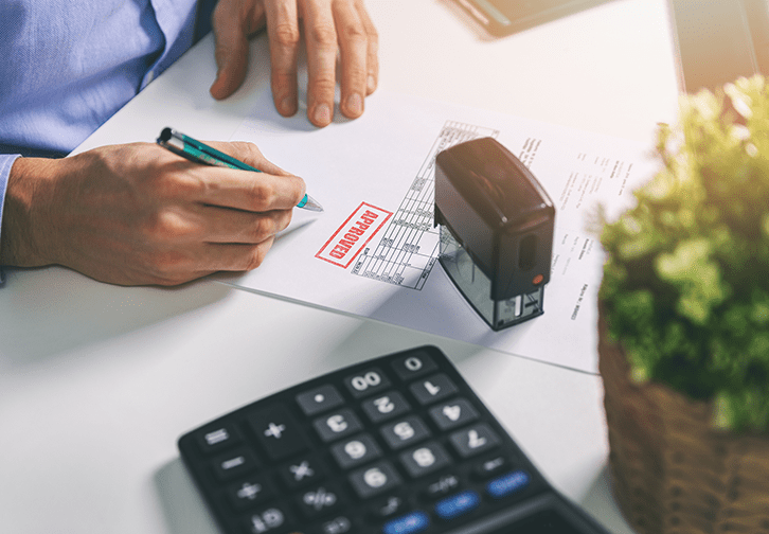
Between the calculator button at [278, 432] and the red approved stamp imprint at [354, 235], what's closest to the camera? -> The calculator button.
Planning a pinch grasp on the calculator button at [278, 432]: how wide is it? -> 1.8 cm.
